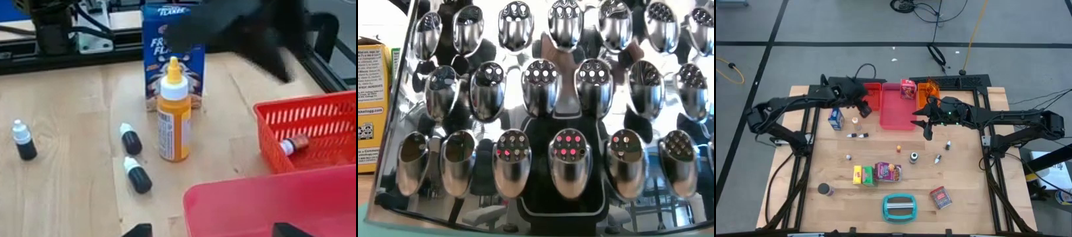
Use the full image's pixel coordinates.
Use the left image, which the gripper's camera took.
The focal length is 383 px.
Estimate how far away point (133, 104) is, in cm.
51.1
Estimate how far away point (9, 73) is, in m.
0.56
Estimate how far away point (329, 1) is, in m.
2.85
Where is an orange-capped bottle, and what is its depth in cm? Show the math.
Position in the image: (174, 118)
Edges: (157, 109), (191, 109)
Size in pixels = 191 - 157 = 34 px
Real size: about 3.5 cm
Distance from the camera = focal length * real size / size in pixels = 383 * 3.5 / 34 = 39.4 cm
